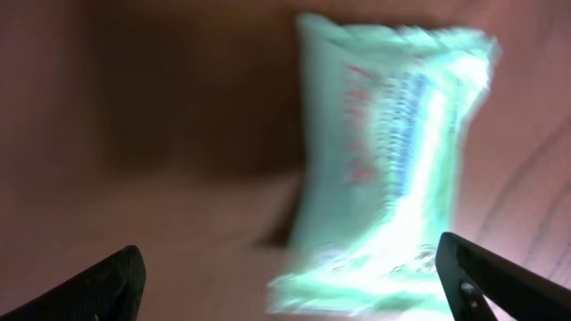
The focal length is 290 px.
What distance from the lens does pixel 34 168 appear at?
0.458ft

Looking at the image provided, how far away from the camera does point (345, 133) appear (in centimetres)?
13.7

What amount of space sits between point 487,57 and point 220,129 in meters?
0.129

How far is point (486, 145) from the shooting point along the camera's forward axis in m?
0.142

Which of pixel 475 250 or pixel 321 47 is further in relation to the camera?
pixel 321 47

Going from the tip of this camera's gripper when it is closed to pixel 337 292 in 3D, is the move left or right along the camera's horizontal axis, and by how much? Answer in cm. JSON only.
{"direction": "right", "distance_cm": 2.9}

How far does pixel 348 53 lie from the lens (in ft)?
0.426

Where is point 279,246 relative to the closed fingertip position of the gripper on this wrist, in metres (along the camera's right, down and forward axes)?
(-0.001, 0.010, 0.052)

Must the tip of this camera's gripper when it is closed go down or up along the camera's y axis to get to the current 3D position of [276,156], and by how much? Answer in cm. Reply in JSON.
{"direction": "up", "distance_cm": 3.6}

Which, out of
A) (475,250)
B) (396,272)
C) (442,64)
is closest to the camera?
(475,250)

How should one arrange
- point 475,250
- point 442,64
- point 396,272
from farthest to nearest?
1. point 396,272
2. point 442,64
3. point 475,250

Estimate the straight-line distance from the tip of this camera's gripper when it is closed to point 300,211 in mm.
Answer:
52

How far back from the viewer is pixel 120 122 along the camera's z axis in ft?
0.452

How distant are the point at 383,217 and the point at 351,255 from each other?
25 millimetres

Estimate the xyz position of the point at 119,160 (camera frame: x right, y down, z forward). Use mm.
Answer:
(-80, 1, 140)

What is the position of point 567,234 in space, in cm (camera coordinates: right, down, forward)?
(15.1, 4.0, 15.2)

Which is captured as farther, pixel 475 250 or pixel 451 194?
pixel 451 194

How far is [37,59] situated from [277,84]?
11.2 cm

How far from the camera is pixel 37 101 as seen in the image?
0.135 metres

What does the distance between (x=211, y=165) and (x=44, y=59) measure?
3.57 inches

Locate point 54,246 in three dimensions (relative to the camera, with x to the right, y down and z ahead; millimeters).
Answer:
(-116, 44, 146)

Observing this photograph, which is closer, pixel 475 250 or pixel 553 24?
pixel 475 250

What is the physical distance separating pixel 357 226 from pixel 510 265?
78 millimetres

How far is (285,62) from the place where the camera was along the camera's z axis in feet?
0.443

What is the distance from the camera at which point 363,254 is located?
148mm

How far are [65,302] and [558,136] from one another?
0.205 meters

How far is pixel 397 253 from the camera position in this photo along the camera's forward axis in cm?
14.9
